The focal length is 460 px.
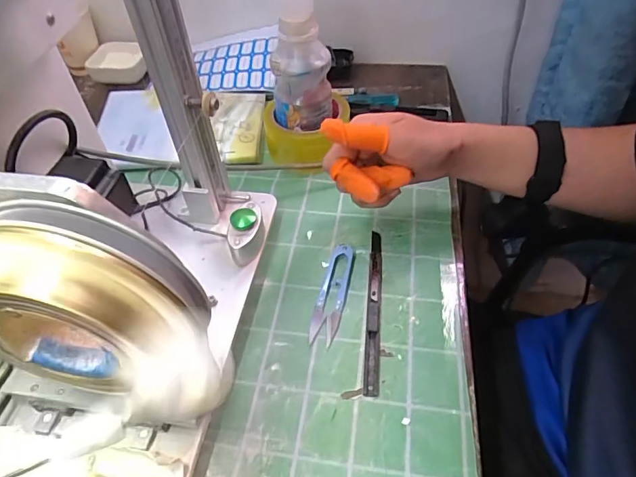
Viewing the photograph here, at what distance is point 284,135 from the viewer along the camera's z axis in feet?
1.62

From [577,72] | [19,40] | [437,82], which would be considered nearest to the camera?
[19,40]

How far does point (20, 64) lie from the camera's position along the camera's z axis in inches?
12.35

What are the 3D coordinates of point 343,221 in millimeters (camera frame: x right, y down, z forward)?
(26, -17, 467)

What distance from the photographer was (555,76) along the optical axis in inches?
23.48

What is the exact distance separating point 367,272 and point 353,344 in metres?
0.07

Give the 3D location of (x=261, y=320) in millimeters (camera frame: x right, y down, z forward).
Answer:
(-49, 71, 395)

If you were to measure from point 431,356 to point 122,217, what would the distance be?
0.26 meters

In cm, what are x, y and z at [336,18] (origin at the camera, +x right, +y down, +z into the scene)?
(2.5, -29.4, 61.3)

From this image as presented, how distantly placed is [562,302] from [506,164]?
0.72 metres

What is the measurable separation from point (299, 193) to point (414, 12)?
31.8 centimetres

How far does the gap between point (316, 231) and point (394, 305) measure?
0.11 meters

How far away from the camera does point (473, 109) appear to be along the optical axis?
70.0 centimetres

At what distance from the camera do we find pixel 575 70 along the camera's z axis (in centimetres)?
56.3

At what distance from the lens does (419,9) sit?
24.13 inches

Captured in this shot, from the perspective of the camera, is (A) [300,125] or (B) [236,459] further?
(A) [300,125]

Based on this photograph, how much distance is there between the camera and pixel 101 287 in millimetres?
199

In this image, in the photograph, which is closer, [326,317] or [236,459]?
[236,459]

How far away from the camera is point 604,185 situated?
416 mm

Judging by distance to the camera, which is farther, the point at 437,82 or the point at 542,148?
the point at 437,82

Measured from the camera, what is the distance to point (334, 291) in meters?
0.41

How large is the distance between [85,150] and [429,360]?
14.00 inches

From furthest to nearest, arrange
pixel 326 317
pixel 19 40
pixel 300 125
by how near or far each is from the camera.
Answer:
1. pixel 300 125
2. pixel 326 317
3. pixel 19 40
